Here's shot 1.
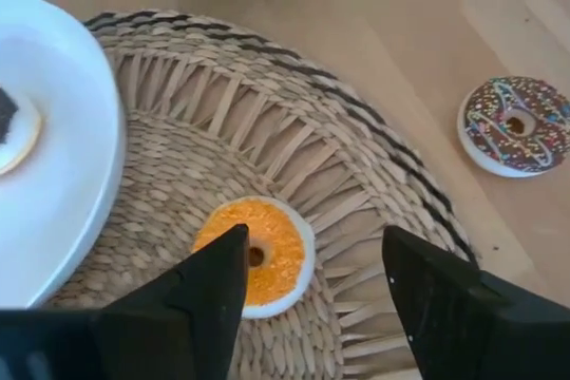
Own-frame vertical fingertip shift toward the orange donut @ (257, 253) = Down
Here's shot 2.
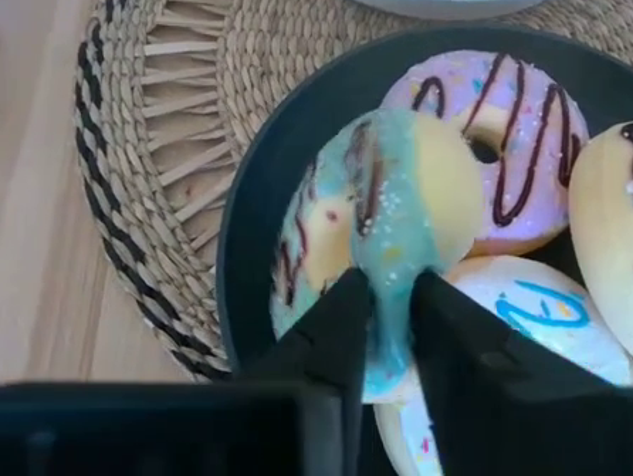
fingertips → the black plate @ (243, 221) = 0.072 meters
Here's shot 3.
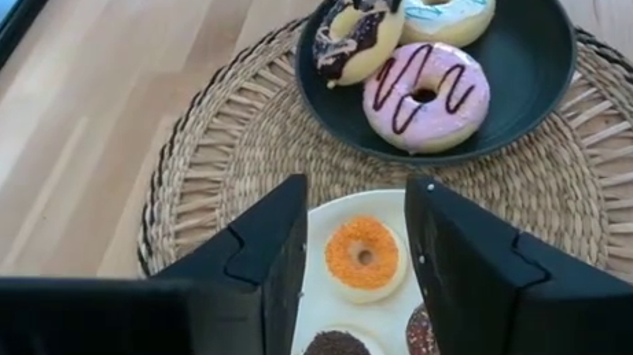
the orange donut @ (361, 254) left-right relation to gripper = Right
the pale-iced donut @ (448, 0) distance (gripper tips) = 0.278 meters
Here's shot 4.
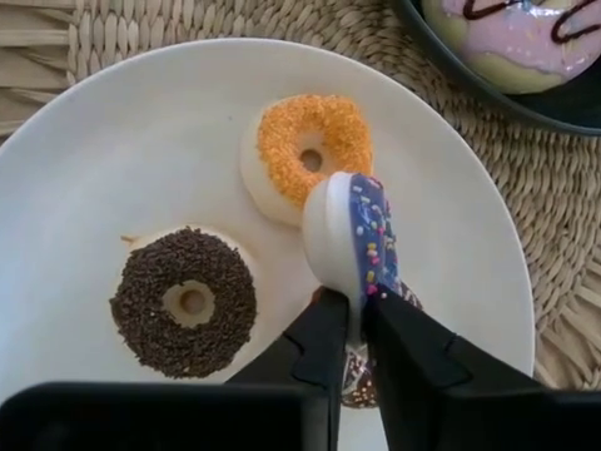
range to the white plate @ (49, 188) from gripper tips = 0.095 meters
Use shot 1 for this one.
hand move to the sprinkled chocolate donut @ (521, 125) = 0.094 meters to the right, then 0.029 meters up, then 0.058 meters forward
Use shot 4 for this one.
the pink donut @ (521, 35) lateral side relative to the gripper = Right
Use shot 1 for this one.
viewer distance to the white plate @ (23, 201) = 0.170 meters
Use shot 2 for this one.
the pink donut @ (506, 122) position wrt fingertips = 0.046 meters to the right, then 0.029 meters up, then 0.076 meters forward
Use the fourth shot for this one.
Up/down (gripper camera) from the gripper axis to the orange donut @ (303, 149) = Up
